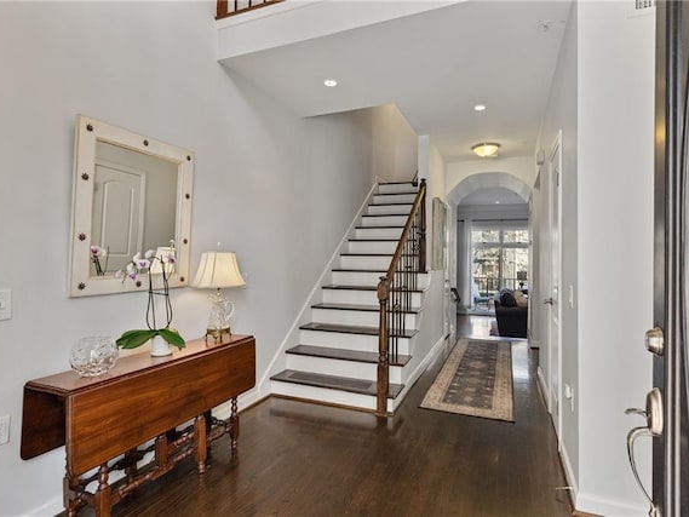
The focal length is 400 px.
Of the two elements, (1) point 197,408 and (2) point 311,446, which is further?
(2) point 311,446

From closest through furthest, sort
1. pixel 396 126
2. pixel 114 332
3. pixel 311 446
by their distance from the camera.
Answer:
1. pixel 114 332
2. pixel 311 446
3. pixel 396 126

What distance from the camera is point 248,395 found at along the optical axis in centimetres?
333

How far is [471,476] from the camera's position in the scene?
2288 mm

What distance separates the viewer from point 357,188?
565 centimetres

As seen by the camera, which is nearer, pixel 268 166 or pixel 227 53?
pixel 227 53

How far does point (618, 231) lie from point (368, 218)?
12.9 feet

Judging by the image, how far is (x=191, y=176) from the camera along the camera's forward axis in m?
2.70

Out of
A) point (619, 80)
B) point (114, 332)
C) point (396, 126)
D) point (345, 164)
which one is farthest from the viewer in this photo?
point (396, 126)

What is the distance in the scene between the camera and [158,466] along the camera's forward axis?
85.7 inches

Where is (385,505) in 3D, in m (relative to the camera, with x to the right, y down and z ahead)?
(0.21, 1.26, 2.04)

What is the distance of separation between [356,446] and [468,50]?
276 cm

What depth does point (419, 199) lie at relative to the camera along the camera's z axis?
4445 millimetres

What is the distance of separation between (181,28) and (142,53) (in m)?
0.43

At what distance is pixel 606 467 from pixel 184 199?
2.79 meters

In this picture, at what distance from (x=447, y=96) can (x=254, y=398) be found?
308cm

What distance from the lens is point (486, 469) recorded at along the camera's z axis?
93.1 inches

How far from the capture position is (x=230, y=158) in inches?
123

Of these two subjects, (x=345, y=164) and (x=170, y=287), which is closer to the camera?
(x=170, y=287)

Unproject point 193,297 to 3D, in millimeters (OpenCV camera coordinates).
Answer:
(-1043, 268, 2789)

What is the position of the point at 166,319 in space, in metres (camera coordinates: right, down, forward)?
(-1.13, 0.39, 2.58)

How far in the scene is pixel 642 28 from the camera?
1.86 meters

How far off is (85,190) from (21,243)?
375 mm
